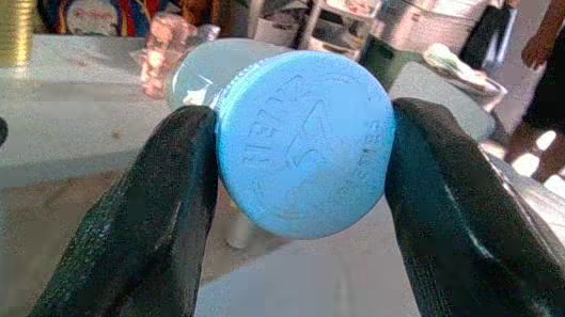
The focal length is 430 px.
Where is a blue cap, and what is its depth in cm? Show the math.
Position in the image: (304, 136)
Edges: (304, 51), (304, 238)
Size in the image = 238 - 51 = 187 px
True size: about 3.9 cm
Distance = focal length * true size / size in the image = 430 * 3.9 / 187 = 9.0 cm
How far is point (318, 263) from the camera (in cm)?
29.9
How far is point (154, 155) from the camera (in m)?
0.076
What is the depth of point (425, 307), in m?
0.073
